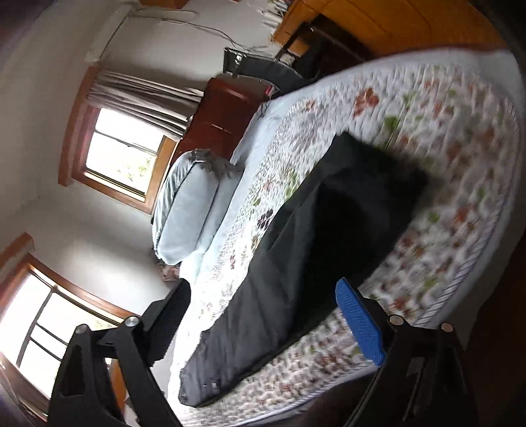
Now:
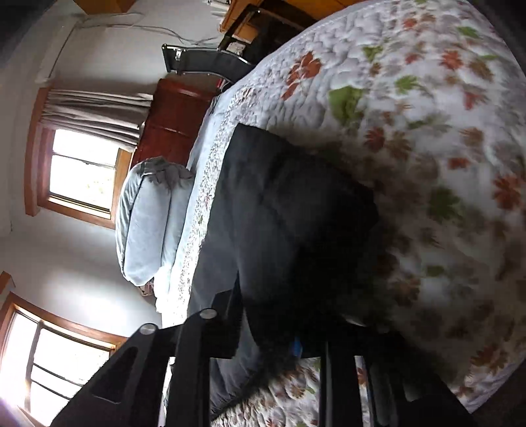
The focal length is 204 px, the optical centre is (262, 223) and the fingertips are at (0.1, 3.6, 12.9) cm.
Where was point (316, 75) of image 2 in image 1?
[376, 105]
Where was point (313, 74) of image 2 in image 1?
[374, 105]
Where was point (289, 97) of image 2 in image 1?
[358, 116]
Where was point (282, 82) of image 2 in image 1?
[351, 104]
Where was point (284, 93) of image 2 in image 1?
[354, 112]
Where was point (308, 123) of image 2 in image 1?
[370, 131]
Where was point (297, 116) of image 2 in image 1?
[364, 128]
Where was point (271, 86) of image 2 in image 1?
[340, 105]
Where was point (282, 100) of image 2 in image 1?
[352, 116]
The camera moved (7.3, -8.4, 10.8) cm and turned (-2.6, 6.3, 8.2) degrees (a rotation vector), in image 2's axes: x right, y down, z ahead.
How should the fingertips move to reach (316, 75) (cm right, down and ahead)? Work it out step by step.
In image 1: (376, 105)
Lens distortion: too large to triangulate
Estimated depth ≈ 13.7 cm
Right of the camera ≈ 4.7 cm
Down from the camera ≈ -12.9 cm
From the fingertips = (right, down, depth) - fingertips = (4.7, -12.9, 13.7) - (0.1, 3.6, 12.9) = (4.6, -16.5, 0.8) cm
Between the fingers? no
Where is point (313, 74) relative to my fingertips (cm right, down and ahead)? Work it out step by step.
In image 1: (374, 105)
Lens distortion: too large to triangulate
Estimated depth ≈ 14.0 cm
Right of the camera ≈ 4.5 cm
Down from the camera ≈ -13.1 cm
From the fingertips = (right, down, depth) - fingertips = (4.5, -13.1, 14.0) - (0.1, 3.6, 12.9) = (4.4, -16.7, 1.1) cm
Between the fingers? no
